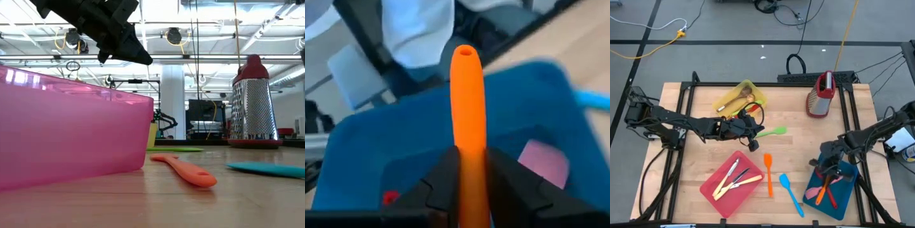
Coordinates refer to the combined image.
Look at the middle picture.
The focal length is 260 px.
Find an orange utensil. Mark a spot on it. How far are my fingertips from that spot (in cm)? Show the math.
Where the fingertips would meet: at (471, 156), depth ≈ 10.9 cm
Orange utensil: at (468, 119), depth ≈ 10.0 cm
Forward = object depth − fingertip depth = 10.0 − 10.9 = -0.9 cm
Right of the fingertips ≈ -0.2 cm
Down from the fingertips ≈ -1.6 cm
Distance = √(forward² + right² + down²) = √((-0.9)² + (-0.2)² + (-1.6)²) = 1.8 cm
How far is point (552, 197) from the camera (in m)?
0.063
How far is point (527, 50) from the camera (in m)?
0.289
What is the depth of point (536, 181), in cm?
7.3
